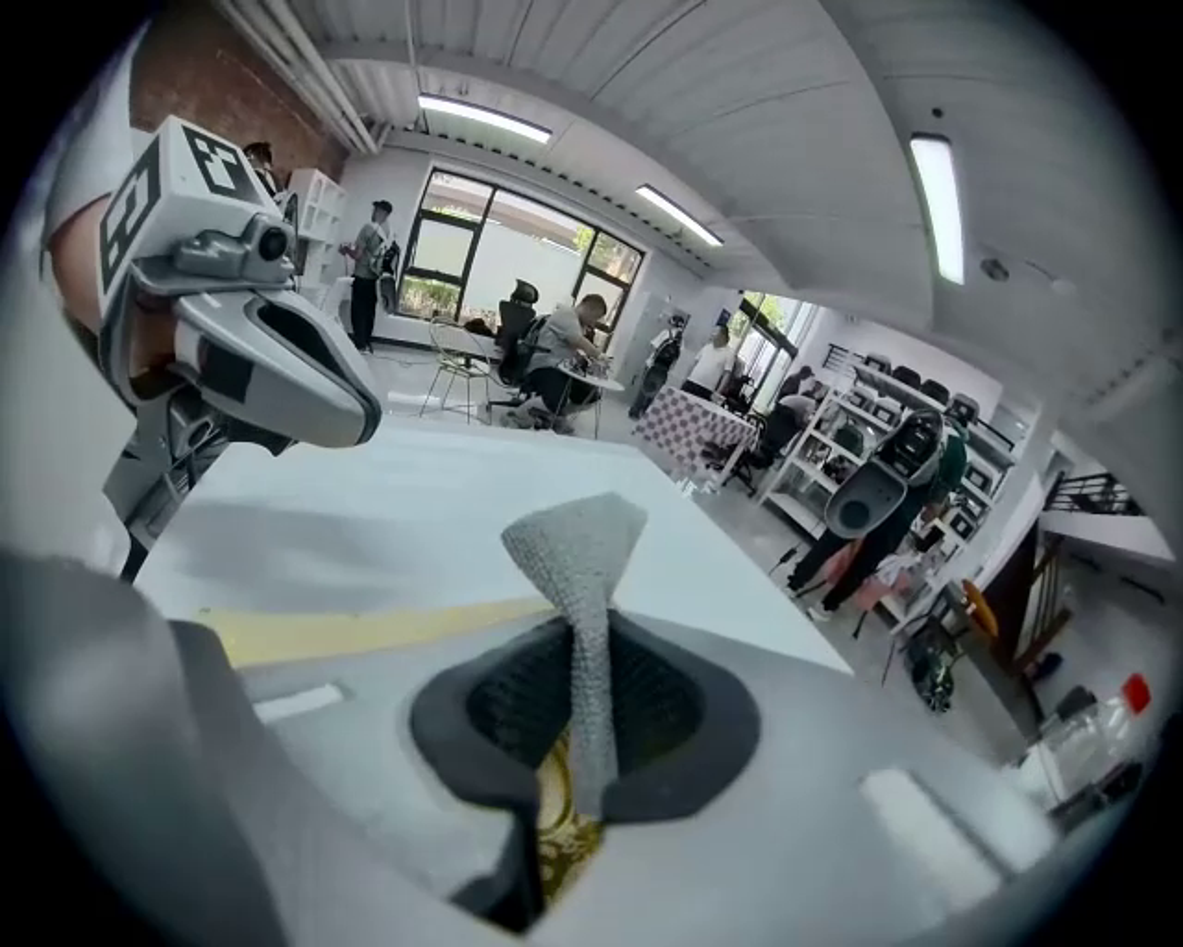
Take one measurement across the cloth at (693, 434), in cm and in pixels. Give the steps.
True size ≈ 57.4 cm
Opposite edges: (675, 461), (714, 405)
Size in the image = sqrt((714 - 675)^2 + (461 - 405)^2) = 68 px
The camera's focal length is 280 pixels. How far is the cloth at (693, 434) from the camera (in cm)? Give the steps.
Depth = focal length * true size / size in the image = 280 * 57.4 / 68 = 236.4 cm
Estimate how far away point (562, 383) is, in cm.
214.1
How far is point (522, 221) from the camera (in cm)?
336.4
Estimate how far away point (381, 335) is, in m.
3.17
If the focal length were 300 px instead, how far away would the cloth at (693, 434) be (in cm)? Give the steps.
Depth = focal length * true size / size in the image = 300 * 57.4 / 68 = 253.2 cm
